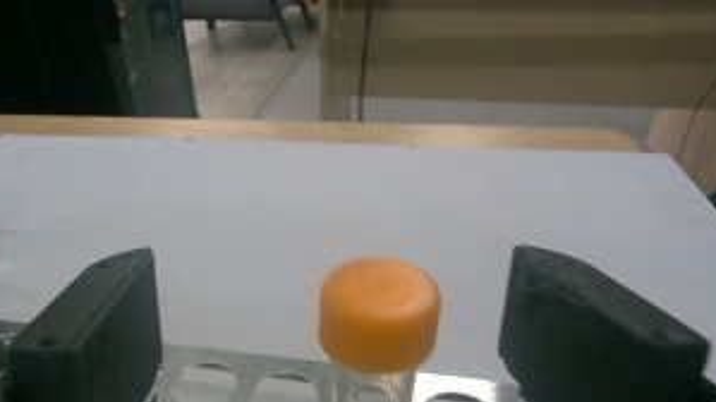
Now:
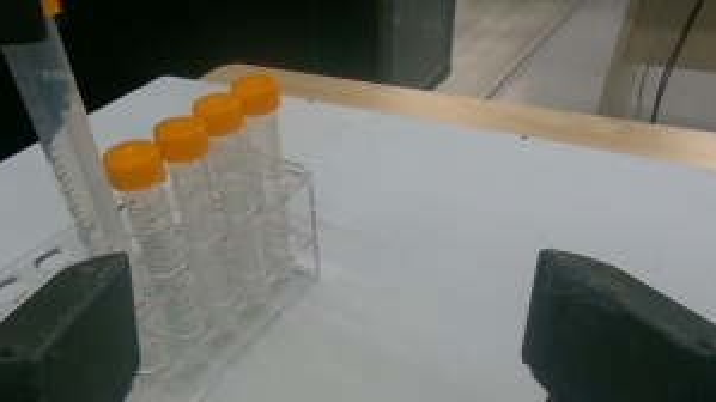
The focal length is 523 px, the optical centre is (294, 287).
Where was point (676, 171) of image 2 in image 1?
[299, 148]
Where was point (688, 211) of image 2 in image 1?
[302, 173]
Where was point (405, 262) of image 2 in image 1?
[75, 246]
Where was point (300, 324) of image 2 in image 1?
out of view
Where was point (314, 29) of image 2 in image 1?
[47, 86]
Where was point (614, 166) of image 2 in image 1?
[255, 151]
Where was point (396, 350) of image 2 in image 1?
hidden
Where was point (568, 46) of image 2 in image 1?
[299, 89]
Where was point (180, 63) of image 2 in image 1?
out of view
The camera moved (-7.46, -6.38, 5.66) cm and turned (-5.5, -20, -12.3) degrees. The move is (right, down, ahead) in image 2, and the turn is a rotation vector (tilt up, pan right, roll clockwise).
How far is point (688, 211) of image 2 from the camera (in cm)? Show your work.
In image 1: (302, 173)
Lens distortion: small
Without the rotation = (302, 173) rotated by (5.5, 20, 12.3) degrees = (529, 133)
Disparity in x = 529 - 688 = -159 px
Pixels from centre = 529 - 294 = 235 px
Depth = (focal length * move right - pixels from centre * move ahead) / disparity = (523 * (-7.46) - 235 * 5.66) / (-159) = (-3901.58 - 1330.1) / (-159) = -5231.68 / (-159) = 32.9 cm
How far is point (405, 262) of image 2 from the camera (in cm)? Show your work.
In image 1: (75, 246)
Lens distortion: small
Without the rotation = (75, 246) rotated by (5.5, 20, 12.3) degrees = (284, 175)
Disparity in x = 284 - 405 = -121 px
Pixels from centre = 284 - 294 = -10 px
Depth = (focal length * move right - pixels from centre * move ahead) / disparity = (523 * (-7.46) - (-10) * 5.66) / (-121) = (-3901.58 - (-56.6)) / (-121) = -3844.98 / (-121) = 31.8 cm
